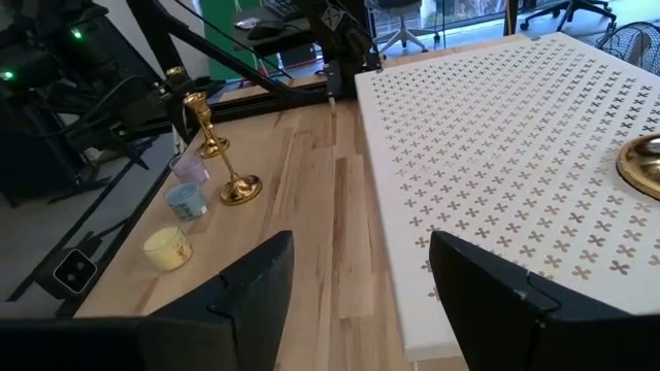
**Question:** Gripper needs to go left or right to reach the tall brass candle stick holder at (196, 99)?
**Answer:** Left for the tall brass candle stick holder at (196, 99).

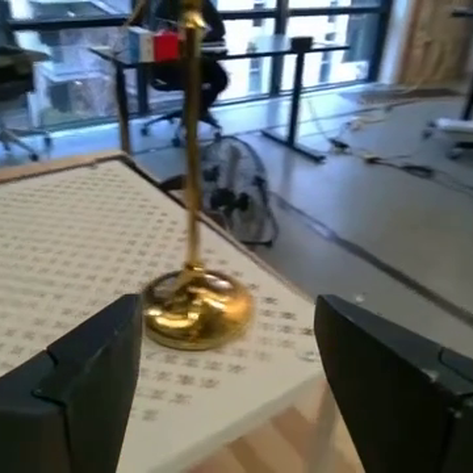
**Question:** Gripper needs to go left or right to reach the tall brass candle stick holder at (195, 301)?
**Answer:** Left for the tall brass candle stick holder at (195, 301).

